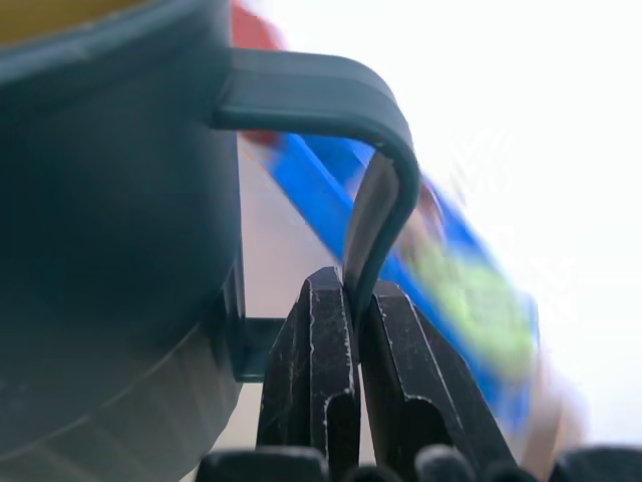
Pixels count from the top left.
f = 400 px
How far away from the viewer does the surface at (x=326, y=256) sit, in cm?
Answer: Close to 41.5 cm.
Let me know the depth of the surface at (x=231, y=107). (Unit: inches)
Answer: Somewhere near 2.4 in.
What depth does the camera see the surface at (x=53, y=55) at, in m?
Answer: 0.047 m.
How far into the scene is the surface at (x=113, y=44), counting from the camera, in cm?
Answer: I'd estimate 5.0 cm.
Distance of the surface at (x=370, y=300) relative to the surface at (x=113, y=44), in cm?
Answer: approx 5.8 cm
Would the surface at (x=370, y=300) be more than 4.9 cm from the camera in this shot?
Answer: Yes
